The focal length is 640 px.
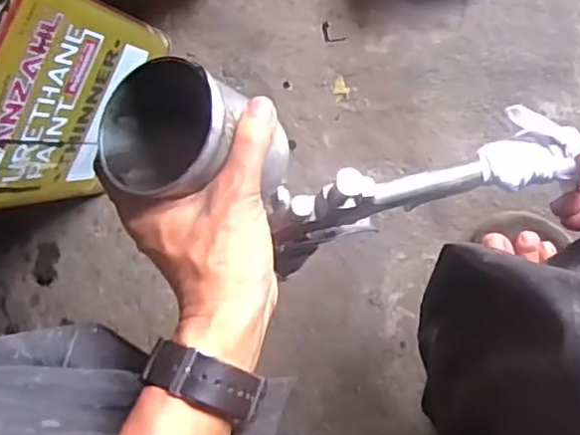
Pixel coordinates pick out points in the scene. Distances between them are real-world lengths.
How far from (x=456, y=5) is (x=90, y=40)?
0.322m

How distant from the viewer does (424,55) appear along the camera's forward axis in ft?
1.897

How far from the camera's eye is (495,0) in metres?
0.560

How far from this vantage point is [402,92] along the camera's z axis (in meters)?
0.587

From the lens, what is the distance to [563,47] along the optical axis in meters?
0.559

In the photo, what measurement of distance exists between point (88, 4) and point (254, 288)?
9.40 inches

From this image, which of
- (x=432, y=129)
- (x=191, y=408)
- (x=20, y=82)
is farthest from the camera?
(x=432, y=129)

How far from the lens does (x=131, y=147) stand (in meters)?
0.404

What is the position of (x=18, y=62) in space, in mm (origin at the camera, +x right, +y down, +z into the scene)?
(-162, -96, 402)

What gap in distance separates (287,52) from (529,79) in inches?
9.19

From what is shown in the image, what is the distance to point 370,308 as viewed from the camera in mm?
613

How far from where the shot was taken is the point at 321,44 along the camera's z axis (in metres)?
0.592

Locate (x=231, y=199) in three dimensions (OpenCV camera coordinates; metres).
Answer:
(-0.030, -0.011, 0.356)

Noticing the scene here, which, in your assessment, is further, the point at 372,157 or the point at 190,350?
the point at 372,157

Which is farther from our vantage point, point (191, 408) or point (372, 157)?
point (372, 157)

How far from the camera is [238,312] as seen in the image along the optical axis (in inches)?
13.93

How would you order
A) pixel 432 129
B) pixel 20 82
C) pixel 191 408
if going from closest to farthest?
1. pixel 191 408
2. pixel 20 82
3. pixel 432 129

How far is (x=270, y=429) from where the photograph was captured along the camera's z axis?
0.399m

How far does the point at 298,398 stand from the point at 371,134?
0.853 feet

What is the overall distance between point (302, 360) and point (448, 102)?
0.916 ft

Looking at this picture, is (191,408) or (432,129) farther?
(432,129)

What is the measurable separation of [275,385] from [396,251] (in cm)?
20.7

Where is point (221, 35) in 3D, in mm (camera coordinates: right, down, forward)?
(-64, -175, 603)
